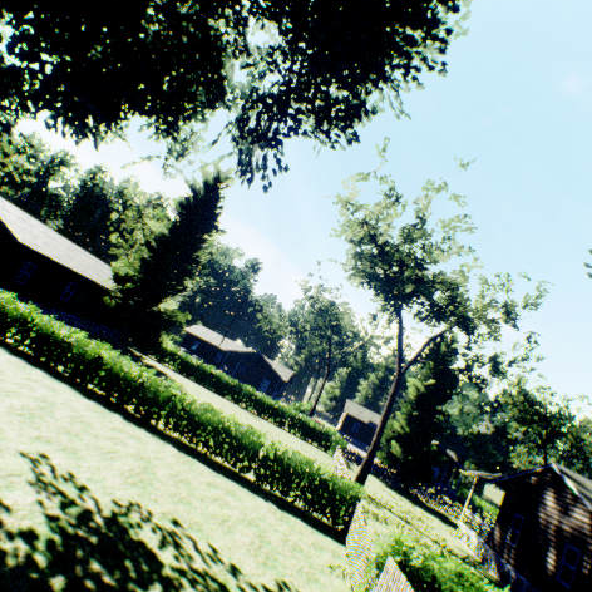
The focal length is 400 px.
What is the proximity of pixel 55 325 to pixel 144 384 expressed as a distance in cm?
554

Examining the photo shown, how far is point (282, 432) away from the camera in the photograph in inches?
1498

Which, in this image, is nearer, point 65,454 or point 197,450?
point 65,454

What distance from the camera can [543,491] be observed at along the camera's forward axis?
21326 millimetres

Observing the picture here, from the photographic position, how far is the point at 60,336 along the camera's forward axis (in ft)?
60.6

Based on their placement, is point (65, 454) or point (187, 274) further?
point (187, 274)

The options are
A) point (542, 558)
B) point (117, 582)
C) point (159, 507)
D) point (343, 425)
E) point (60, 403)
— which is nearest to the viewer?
point (117, 582)

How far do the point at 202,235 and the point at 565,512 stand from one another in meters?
34.2

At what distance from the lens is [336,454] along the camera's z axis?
112 feet

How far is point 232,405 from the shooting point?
126 ft

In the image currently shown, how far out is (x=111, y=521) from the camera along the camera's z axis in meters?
8.48

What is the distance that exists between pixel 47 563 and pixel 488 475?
2953 centimetres

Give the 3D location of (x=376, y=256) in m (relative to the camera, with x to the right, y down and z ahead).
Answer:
(5.84, -2.86, 29.00)

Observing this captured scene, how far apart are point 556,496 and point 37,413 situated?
76.1 ft

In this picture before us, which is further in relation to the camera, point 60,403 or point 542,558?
point 542,558

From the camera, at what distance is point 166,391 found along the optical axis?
17489 millimetres

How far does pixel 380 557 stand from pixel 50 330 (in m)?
16.9

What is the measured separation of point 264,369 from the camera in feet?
221

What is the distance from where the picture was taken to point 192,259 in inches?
1518

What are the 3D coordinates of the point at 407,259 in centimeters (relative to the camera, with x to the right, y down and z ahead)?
(796, -267, 2886)

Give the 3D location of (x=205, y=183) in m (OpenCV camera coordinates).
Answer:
(-8.93, -11.05, 39.22)

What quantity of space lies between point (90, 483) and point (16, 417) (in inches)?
137

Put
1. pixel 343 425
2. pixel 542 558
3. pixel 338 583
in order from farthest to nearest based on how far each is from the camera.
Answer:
pixel 343 425 → pixel 542 558 → pixel 338 583
